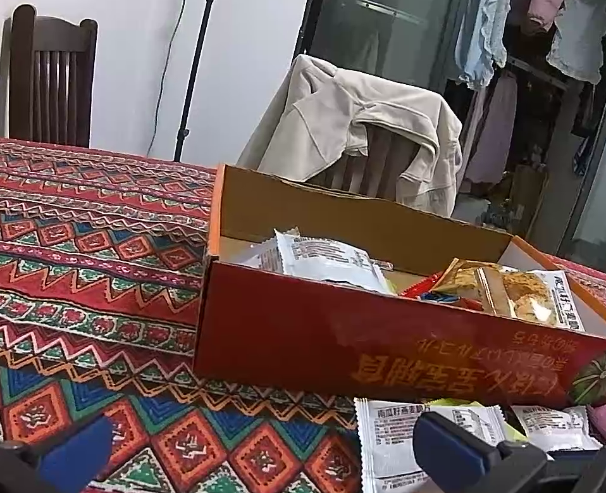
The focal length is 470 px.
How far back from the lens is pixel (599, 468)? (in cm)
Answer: About 7.6cm.
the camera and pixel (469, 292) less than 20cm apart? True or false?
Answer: False.
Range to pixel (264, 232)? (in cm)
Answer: About 45.6cm.
